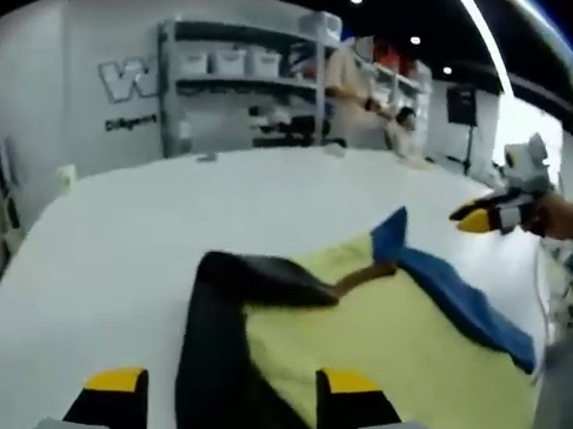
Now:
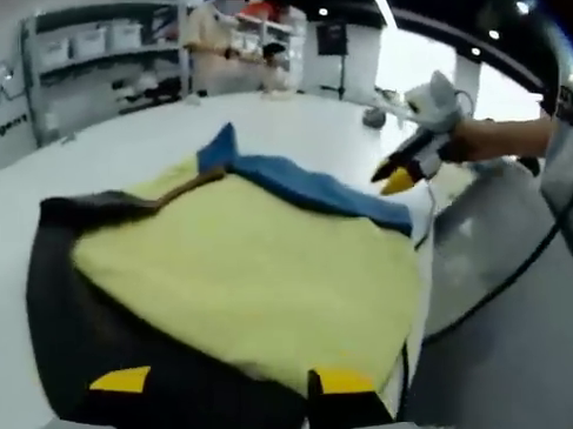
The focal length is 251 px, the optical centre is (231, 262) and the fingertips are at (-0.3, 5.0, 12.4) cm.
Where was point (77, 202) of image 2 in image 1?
[255, 269]
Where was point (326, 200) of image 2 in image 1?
[475, 320]
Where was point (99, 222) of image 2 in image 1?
[272, 297]
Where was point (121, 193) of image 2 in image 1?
[298, 266]
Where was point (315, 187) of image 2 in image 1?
[469, 302]
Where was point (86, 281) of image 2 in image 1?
[257, 378]
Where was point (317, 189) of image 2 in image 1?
[469, 306]
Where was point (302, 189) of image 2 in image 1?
[460, 304]
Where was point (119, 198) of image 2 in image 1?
[298, 274]
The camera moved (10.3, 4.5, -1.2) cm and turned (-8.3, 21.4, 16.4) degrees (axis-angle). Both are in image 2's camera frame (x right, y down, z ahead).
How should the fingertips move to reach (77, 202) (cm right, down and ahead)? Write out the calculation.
In image 1: (255, 269)
Lens distortion: too large to triangulate
Depth by eye ≈ 23.4 cm
Right of the camera ≈ -17.0 cm
Down from the camera ≈ -6.6 cm
From the fingertips = (right, down, depth) − fingertips = (-17.0, -6.6, 23.4) − (-0.3, 5.0, 12.4) = (-16.7, -11.6, 11.0) cm
Between the fingers? no
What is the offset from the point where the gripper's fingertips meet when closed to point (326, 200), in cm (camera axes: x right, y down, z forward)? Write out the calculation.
In image 1: (475, 320)
Lens distortion: too large to triangulate
Depth by eye ≈ 28.4 cm
Right of the camera ≈ 11.6 cm
Down from the camera ≈ -7.6 cm
From the fingertips = (right, down, depth) − fingertips = (11.6, -7.6, 28.4) − (-0.3, 5.0, 12.4) = (11.9, -12.6, 16.0) cm
Between the fingers? no
